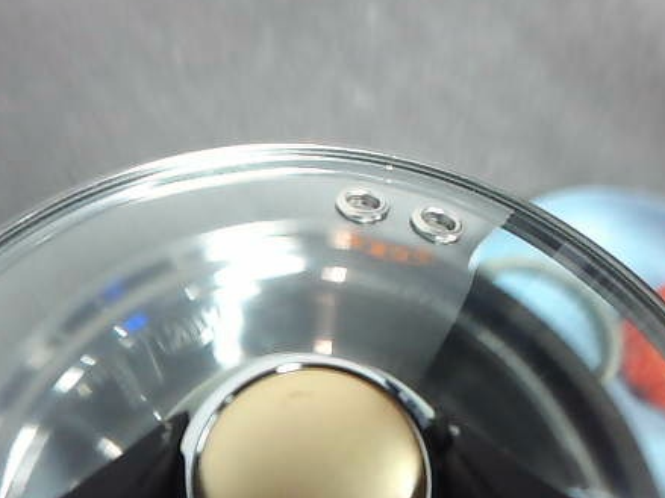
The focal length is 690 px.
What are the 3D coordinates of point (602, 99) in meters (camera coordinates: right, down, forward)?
(0.201, -0.111, 0.531)

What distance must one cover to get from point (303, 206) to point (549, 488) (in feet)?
0.331

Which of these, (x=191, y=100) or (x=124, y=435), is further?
(x=191, y=100)

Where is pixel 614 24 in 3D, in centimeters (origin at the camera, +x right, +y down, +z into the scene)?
(22.7, -18.0, 57.9)

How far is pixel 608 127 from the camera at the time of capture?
0.515 meters

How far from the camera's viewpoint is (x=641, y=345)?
170mm

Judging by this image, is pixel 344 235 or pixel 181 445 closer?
pixel 181 445

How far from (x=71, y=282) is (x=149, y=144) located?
334 millimetres

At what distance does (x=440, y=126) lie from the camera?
1.665 feet

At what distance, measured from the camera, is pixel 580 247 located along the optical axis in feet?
0.582

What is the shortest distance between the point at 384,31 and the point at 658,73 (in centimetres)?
21.3

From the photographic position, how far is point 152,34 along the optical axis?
1.784ft

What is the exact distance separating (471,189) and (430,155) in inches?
12.42

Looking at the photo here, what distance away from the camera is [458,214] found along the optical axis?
180 millimetres

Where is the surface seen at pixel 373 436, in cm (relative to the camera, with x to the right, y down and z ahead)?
(0.6, 2.9, 10.3)

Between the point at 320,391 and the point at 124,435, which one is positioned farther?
the point at 124,435

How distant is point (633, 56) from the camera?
559 mm

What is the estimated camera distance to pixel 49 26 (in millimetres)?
542

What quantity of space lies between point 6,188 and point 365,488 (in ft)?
1.399

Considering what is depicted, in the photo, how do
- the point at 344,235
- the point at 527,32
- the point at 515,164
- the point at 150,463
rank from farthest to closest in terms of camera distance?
1. the point at 527,32
2. the point at 515,164
3. the point at 344,235
4. the point at 150,463

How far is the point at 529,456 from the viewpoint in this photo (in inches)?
6.54

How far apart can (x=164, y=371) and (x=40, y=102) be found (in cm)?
39.5

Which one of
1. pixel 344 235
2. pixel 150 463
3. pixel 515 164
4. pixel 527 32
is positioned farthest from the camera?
pixel 527 32
